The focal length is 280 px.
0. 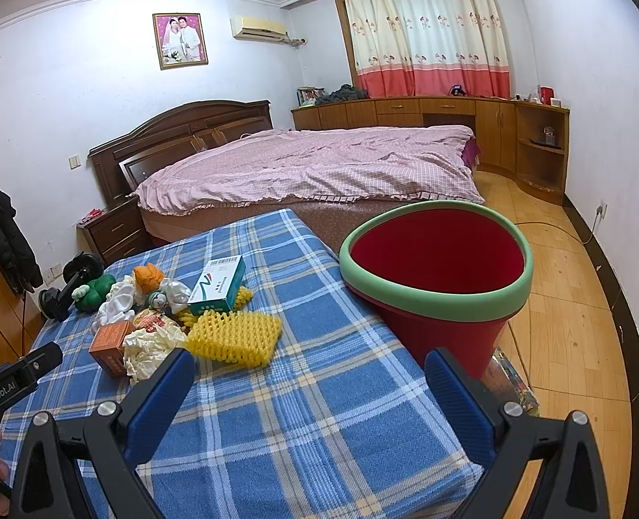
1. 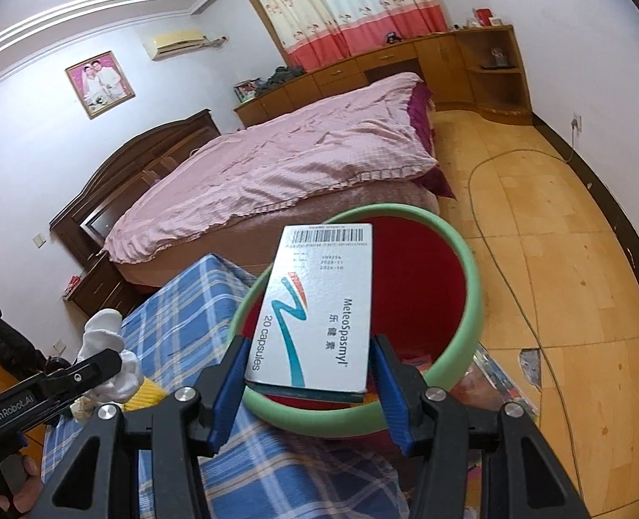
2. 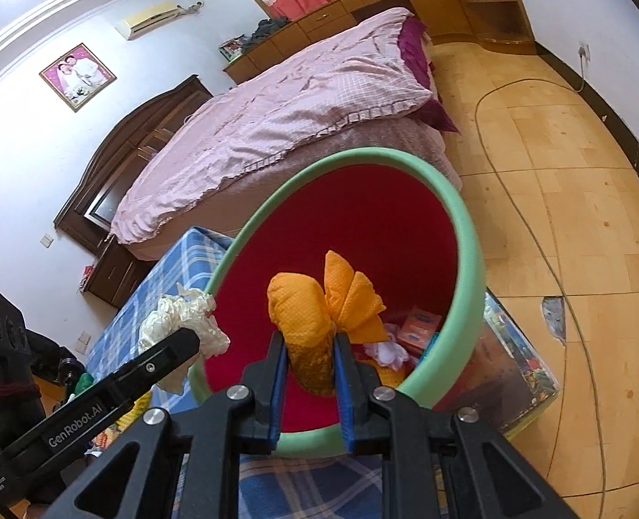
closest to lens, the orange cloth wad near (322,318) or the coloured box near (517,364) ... the orange cloth wad
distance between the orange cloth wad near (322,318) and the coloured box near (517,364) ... 31.0 centimeters
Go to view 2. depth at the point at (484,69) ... 125.2 centimeters
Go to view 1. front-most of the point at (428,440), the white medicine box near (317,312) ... the point at (428,440)
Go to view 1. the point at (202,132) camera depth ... 258.3 centimeters
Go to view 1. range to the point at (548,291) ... 67.7 centimeters
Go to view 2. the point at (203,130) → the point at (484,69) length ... 195.2 centimeters
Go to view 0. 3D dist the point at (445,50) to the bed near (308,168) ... 274.9 centimeters
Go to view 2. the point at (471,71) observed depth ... 130.7 centimeters
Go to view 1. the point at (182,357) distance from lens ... 30.5 centimeters
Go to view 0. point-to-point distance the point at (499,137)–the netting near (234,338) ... 292.3 centimeters
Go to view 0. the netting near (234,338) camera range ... 23.0 centimeters
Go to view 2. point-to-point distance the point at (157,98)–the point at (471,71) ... 264.8 centimeters
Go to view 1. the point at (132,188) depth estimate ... 190.3 centimeters
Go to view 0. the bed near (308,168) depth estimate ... 106.1 centimeters
